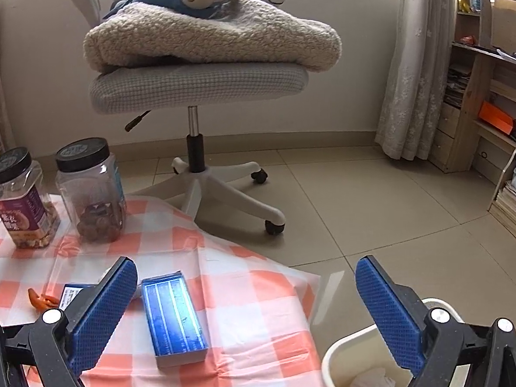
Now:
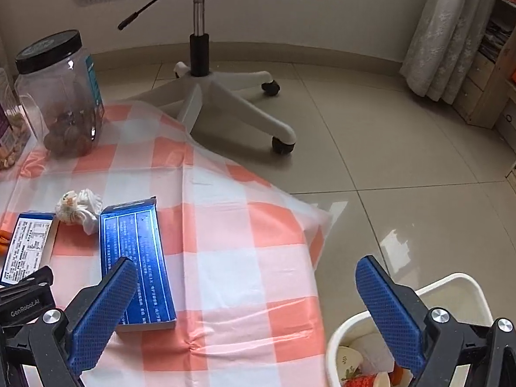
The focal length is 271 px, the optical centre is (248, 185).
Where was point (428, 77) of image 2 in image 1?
[400, 140]
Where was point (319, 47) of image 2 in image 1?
[299, 131]
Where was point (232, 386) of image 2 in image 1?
out of view
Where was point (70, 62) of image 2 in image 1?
[103, 167]
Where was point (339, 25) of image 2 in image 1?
[314, 107]
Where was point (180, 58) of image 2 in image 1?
[177, 153]
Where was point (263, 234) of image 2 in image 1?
[263, 291]
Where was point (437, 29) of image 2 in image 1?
[402, 93]
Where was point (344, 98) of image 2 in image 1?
[326, 176]
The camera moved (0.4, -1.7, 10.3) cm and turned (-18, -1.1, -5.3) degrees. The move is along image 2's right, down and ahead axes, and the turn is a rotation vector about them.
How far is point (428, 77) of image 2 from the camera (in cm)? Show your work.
In image 1: (400, 140)
Lens distortion: too large to triangulate
Depth by eye ≈ 94.3 cm
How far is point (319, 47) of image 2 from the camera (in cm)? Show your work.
In image 1: (299, 131)
Lens distortion: too large to triangulate
Depth by eye ≈ 111.5 cm
